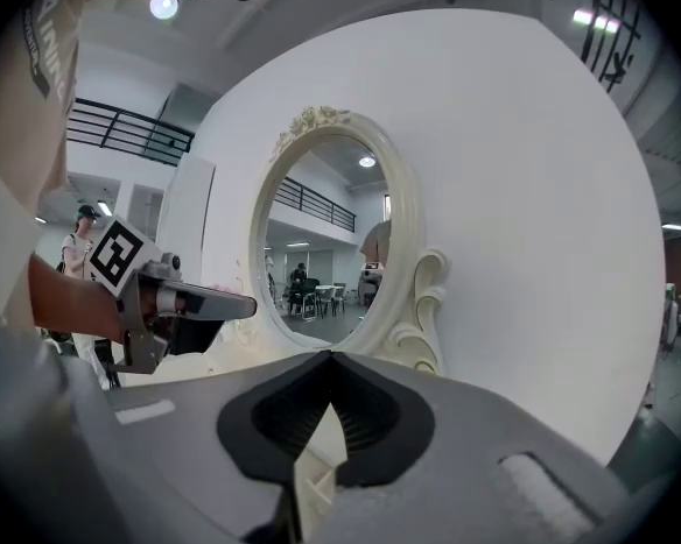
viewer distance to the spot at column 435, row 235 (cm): 27.8
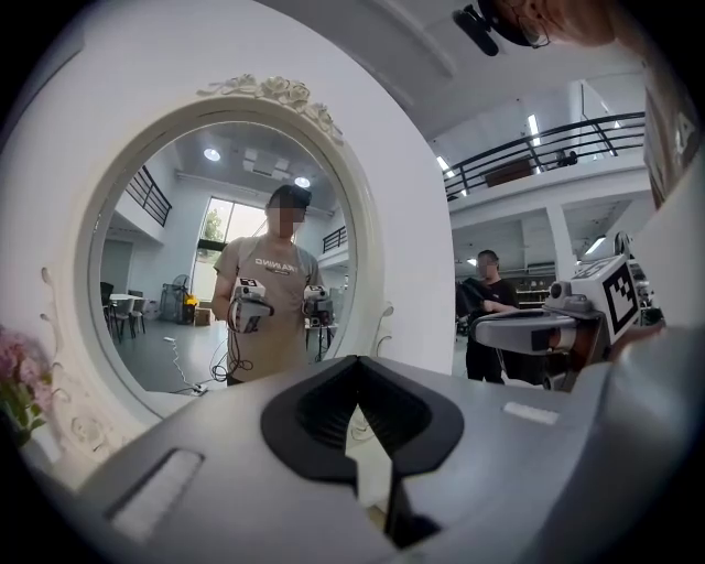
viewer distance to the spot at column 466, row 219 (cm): 237.8
